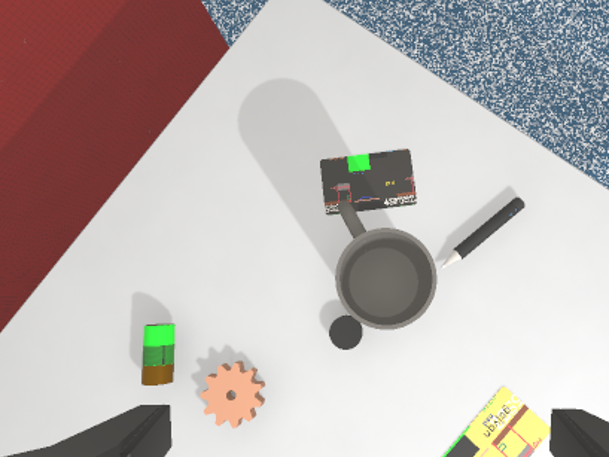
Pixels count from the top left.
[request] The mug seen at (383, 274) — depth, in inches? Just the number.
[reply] 16.3
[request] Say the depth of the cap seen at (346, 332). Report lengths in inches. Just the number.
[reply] 15.9
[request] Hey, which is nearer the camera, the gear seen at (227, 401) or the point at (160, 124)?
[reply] gear seen at (227, 401)
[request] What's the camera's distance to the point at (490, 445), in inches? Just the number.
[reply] 15.0
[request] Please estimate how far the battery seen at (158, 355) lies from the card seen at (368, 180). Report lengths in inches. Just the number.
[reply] 9.4
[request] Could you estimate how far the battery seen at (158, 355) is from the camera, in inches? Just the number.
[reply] 16.3
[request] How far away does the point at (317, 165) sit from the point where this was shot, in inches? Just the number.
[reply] 17.4
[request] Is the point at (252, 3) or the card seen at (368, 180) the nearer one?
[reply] card seen at (368, 180)
